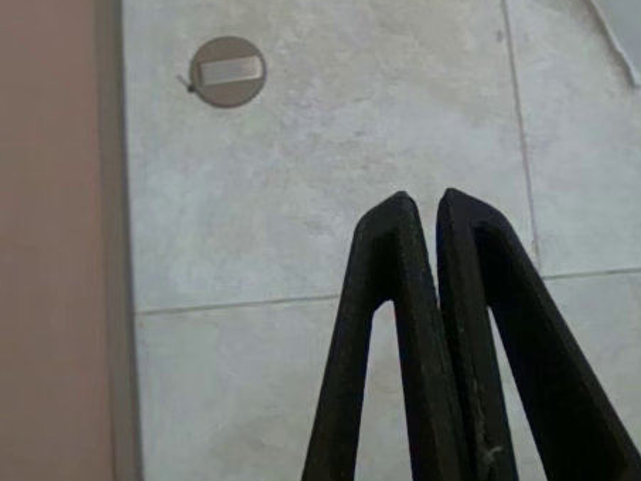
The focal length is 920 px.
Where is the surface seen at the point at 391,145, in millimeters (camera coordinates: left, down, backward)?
(-53, -72, -696)

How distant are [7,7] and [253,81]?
0.241 meters

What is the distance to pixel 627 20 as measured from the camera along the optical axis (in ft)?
2.254

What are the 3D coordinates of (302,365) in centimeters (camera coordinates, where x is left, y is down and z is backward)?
(1.3, 9.0, -65.9)

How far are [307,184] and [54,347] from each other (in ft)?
0.819

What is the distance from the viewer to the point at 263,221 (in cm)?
68.1

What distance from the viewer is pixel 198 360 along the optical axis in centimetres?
65.6

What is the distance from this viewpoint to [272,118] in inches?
27.62

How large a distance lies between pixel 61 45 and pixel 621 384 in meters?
0.446

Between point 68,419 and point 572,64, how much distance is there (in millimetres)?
455

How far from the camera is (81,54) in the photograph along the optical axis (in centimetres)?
61.0

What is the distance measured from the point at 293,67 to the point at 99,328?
260 millimetres

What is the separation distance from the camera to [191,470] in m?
0.638

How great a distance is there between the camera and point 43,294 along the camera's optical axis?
49.9 cm

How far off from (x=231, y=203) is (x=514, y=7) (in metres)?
0.271

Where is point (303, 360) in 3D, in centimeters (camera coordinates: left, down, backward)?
(1.2, 8.6, -66.1)

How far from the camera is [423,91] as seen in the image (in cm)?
70.5

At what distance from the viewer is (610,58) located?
0.712m
